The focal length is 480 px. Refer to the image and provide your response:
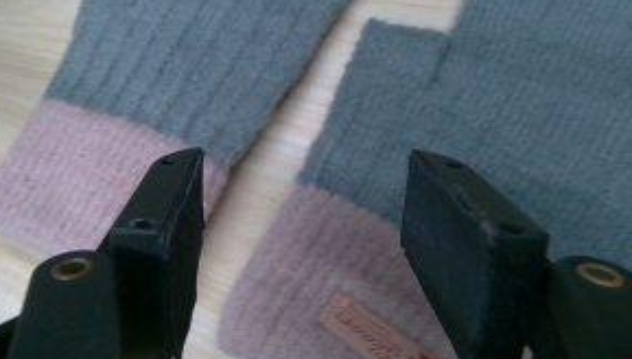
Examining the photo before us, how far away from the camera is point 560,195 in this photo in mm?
137

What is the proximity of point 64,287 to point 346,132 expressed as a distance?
0.104 meters

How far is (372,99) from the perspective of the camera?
0.153 m

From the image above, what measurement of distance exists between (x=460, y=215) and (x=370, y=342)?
0.061 m

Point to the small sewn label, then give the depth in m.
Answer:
(379, 346), 0.126 m

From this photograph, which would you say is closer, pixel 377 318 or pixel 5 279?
pixel 377 318

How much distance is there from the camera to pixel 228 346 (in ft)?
0.447

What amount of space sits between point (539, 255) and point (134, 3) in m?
0.170

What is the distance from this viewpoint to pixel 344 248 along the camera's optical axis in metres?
0.136

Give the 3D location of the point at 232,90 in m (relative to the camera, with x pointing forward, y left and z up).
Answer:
(0.159, 0.029, 0.030)

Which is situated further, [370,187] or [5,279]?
[5,279]

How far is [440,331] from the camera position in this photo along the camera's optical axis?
126mm

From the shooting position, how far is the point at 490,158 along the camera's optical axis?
5.56 inches

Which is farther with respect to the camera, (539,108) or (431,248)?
(539,108)

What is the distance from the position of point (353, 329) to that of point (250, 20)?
0.357 feet

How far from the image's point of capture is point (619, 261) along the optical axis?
0.135 metres

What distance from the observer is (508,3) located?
0.521 ft

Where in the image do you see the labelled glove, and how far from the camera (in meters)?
(547, 106), 0.144 meters

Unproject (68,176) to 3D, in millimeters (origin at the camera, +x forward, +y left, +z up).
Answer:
(153, 84, 1)
